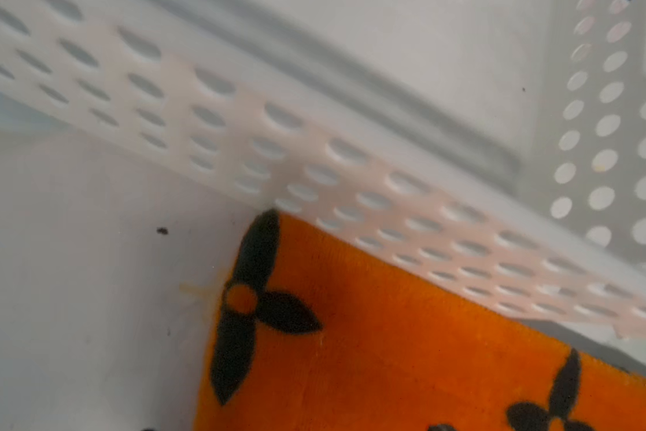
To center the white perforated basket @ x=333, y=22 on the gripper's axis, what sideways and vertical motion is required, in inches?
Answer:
It's 0.6 inches to the right and 3.0 inches up.
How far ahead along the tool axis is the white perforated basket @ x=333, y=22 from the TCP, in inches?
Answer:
4.6 inches along the approach axis.
